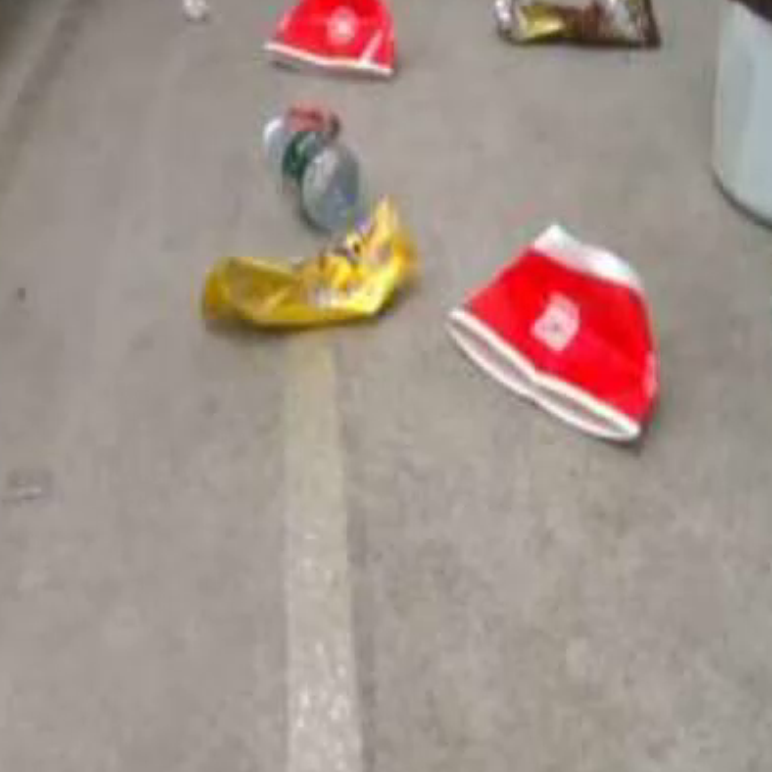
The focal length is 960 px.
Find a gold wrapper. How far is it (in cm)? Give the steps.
Pixel: (347, 285)
Edges: (218, 319), (414, 244)
Size in pixels = sqrt((414 - 218)**2 + (319 - 244)**2) = 210 px
Real size ~ 16.8 cm
Distance from the camera = focal length * real size / size in pixels = 960 * 16.8 / 210 = 76.8 cm
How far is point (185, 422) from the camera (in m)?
0.701
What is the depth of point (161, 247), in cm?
89.2
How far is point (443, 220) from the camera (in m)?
0.889
